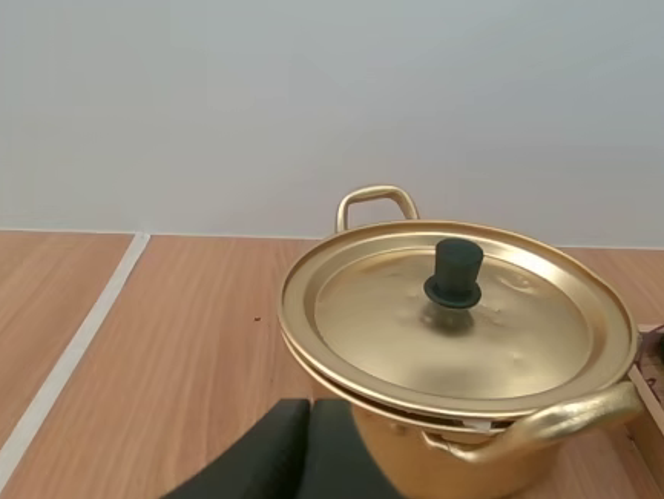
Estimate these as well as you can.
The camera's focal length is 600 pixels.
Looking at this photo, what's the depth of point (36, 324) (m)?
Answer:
About 0.395 m from the camera.
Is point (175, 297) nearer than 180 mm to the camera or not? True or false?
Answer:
False
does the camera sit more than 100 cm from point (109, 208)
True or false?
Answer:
False
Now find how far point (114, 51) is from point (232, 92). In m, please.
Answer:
It comes to 0.085 m.
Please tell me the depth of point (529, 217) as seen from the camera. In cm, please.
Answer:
Approximately 48.9 cm.
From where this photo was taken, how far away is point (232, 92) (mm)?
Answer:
Approximately 450 mm.
